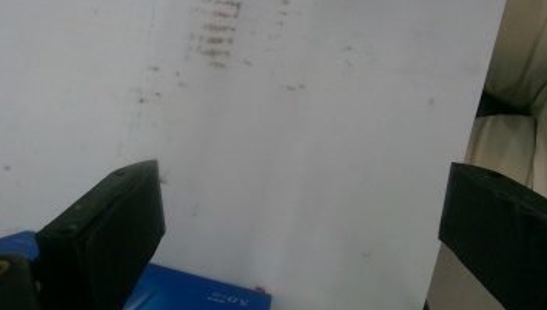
- Please determine whether the surface at x=22, y=23 is closer to the camera than the surface at x=472, y=244.
- no
- What's the distance from my viewpoint to the surface at x=327, y=73? In cm, please. Round it.
- Looks like 30 centimetres.
- Need depth of the surface at x=493, y=239 from the camera. In cm, please. Round it.
- Roughly 8 centimetres.
- depth of the surface at x=185, y=239
In cm, please. Round it.
- It's 31 centimetres away.
